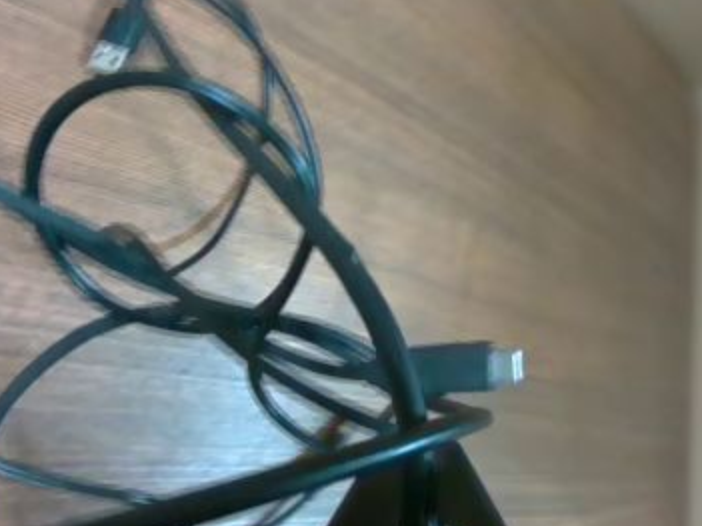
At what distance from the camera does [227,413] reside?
30.9 cm

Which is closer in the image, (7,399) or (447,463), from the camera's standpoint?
(447,463)

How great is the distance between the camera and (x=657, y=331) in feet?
2.161

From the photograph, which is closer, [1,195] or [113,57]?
[1,195]

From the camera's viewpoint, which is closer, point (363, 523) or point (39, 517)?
point (363, 523)

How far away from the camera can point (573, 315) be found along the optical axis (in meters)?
0.533

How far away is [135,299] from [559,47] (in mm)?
414

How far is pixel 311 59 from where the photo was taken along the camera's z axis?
0.347 metres

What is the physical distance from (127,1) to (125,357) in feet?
0.487

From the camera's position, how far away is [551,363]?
507mm

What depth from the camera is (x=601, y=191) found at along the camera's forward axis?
57.5cm

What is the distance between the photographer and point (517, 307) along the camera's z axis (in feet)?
1.560

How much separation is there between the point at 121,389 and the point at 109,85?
12.4 cm

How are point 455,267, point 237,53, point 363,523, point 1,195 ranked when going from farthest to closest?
1. point 455,267
2. point 237,53
3. point 1,195
4. point 363,523

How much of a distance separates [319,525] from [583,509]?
0.297 metres

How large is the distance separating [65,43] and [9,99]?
0.032m

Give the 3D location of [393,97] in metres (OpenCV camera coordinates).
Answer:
(0.026, -0.100, 0.388)

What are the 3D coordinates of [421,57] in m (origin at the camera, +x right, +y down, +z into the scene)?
(0.045, -0.132, 0.408)

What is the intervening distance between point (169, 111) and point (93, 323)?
9.5 cm

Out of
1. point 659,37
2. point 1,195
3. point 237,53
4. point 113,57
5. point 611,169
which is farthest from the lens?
point 659,37

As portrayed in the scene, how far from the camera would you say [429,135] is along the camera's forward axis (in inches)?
16.19

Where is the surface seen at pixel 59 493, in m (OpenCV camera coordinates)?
(-0.109, 0.086, 0.260)

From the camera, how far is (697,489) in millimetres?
709
